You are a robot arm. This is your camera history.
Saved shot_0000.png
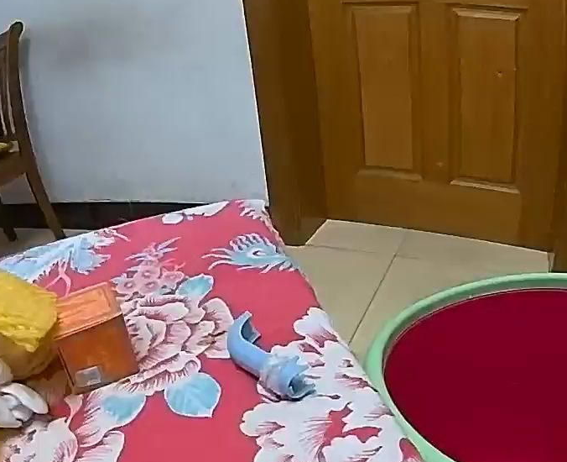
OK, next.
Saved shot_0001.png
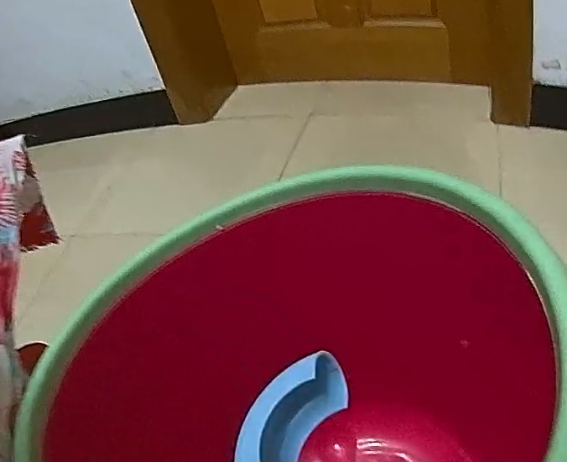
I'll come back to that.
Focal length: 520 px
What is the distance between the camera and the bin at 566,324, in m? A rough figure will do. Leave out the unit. 0.16
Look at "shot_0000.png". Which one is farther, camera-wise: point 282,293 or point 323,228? point 323,228
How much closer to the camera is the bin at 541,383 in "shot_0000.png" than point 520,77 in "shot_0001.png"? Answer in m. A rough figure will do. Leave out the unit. 0.70
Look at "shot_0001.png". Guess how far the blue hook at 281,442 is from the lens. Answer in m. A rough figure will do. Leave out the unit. 0.12
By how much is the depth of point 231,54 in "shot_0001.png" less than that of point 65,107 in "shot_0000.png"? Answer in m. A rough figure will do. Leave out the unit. 0.27
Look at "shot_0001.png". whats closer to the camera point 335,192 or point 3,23 point 335,192
